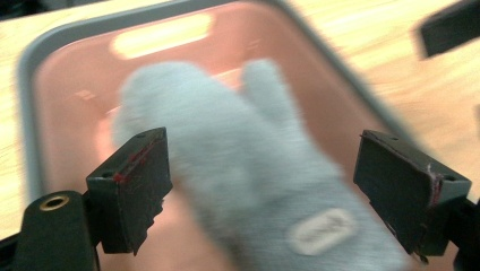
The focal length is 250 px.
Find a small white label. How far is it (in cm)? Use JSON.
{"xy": [327, 228], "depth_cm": 13.1}
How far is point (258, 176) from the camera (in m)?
0.141
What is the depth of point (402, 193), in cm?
7.3
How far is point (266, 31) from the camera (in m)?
0.223
